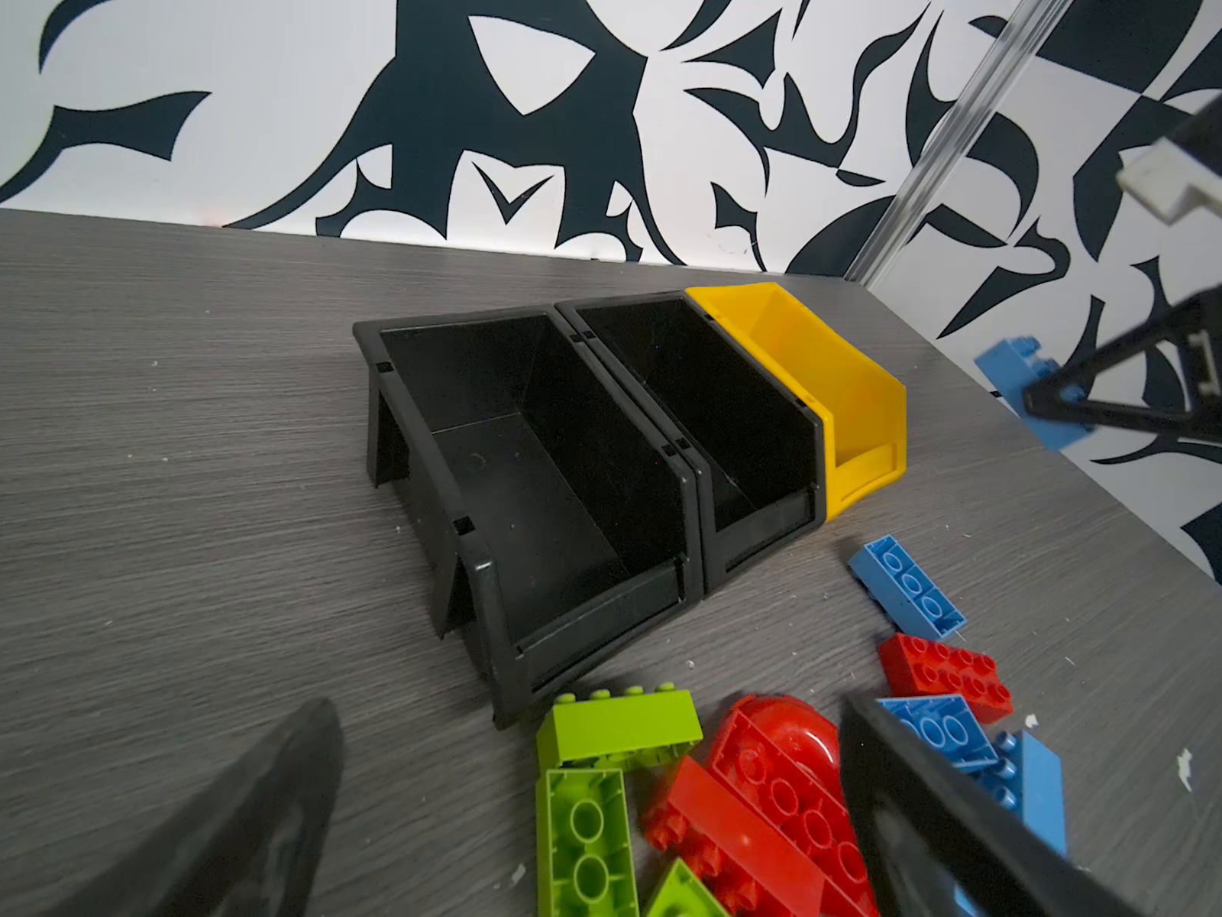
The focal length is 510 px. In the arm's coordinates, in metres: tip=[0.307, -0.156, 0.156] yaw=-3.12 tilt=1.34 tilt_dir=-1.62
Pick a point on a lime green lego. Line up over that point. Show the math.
Lime green lego: pixel (634, 730)
Going straight down, the gripper lands at: (469, 902)
Offset right in the image ~ 0.056 m
Offset up in the image ~ 0.048 m
Image right, in the arm's axes = (cos(yaw), sin(yaw)) = (cos(-3.12), sin(-3.12)) = (-1.000, -0.022)
Image up, in the arm's axes = (-sin(yaw), cos(yaw)) = (0.022, -1.000)
Move = offset right * image right + offset up * image up = 0.056 * (-1.000, -0.022) + 0.048 * (0.022, -1.000) = (-0.055, -0.049) m
Target = tip + move = (0.307, -0.156) + (-0.055, -0.049) = (0.252, -0.205) m
Distance to move = sqrt((-0.055)**2 + (-0.049)**2) = 0.074 m
Lined up before moving (within 0.02 m)? 0.074 >= 0.02, so no
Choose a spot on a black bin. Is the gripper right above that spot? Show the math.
Black bin: pixel (547, 491)
Going straight down, the gripper lands at: (469, 902)
Offset right in the image ~ 0.018 m
Offset up in the image ~ 0.187 m
Image right, in the arm's axes = (cos(yaw), sin(yaw)) = (cos(-3.12), sin(-3.12)) = (-1.000, -0.022)
Image up, in the arm's axes = (-sin(yaw), cos(yaw)) = (0.022, -1.000)
Move = offset right * image right + offset up * image up = 0.018 * (-1.000, -0.022) + 0.187 * (0.022, -1.000) = (-0.014, -0.187) m
Target = tip + move = (0.307, -0.156) + (-0.014, -0.187) = (0.293, -0.343) m
Distance to move = sqrt((-0.014)**2 + (-0.187)**2) = 0.188 m
Lined up (within 0.02 m)? 0.188 >= 0.02, so no
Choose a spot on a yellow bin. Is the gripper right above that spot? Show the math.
Yellow bin: pixel (848, 390)
Going straight down, the gripper lands at: (469, 902)
Offset right in the image ~ 0.255 m
Offset up in the image ~ 0.306 m
Image right, in the arm's axes = (cos(yaw), sin(yaw)) = (cos(-3.12), sin(-3.12)) = (-1.000, -0.022)
Image up, in the arm's axes = (-sin(yaw), cos(yaw)) = (0.022, -1.000)
Move = offset right * image right + offset up * image up = 0.255 * (-1.000, -0.022) + 0.306 * (0.022, -1.000) = (-0.248, -0.312) m
Target = tip + move = (0.307, -0.156) + (-0.248, -0.312) = (0.059, -0.468) m
Distance to move = sqrt((-0.248)**2 + (-0.312)**2) = 0.399 m
Lined up (within 0.02 m)? 0.399 >= 0.02, so no
